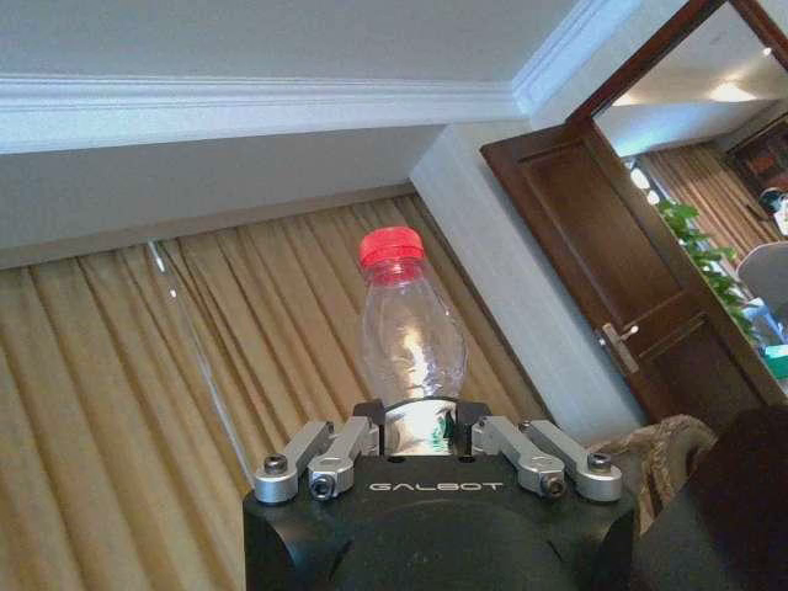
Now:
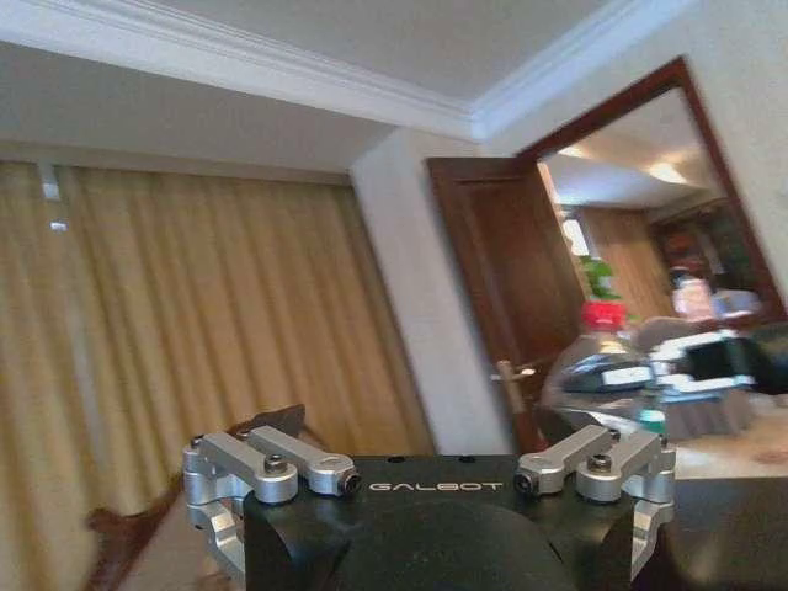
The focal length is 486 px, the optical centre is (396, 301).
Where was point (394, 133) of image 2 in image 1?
[444, 131]
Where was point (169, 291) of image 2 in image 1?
[275, 328]
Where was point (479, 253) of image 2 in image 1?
[554, 224]
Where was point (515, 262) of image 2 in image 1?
[592, 225]
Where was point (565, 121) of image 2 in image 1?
[610, 72]
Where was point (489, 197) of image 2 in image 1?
[551, 168]
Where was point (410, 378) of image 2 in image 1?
[511, 363]
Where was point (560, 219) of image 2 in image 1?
[628, 172]
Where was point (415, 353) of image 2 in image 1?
[513, 337]
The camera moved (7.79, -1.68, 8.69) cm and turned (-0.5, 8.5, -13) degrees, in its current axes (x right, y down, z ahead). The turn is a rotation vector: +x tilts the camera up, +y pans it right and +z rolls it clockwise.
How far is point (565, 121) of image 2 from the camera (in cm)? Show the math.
In image 1: (610, 72)
Lens distortion: small
Without the rotation = (610, 72) rotated by (0.5, -8.5, 13) degrees = (573, 124)
Parallax in x = 573 - 565 = 8 px, too small to triangulate
Depth ≈ 255.9 cm
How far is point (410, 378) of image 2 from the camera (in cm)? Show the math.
In image 1: (511, 363)
Lens distortion: small
Without the rotation = (511, 363) rotated by (0.5, -8.5, 13) degrees = (422, 373)
Parallax in x = 422 - 410 = 12 px
Pixels from centre = 422 - 396 = 26 px
Depth = (focal length · move right - pixels from centre · move ahead) / parallax = (486 · 7.79 - 26 · 8.69) / 12 = (3785.94 - 225.94) / 12 = 3560 / 12 = 296.7 cm
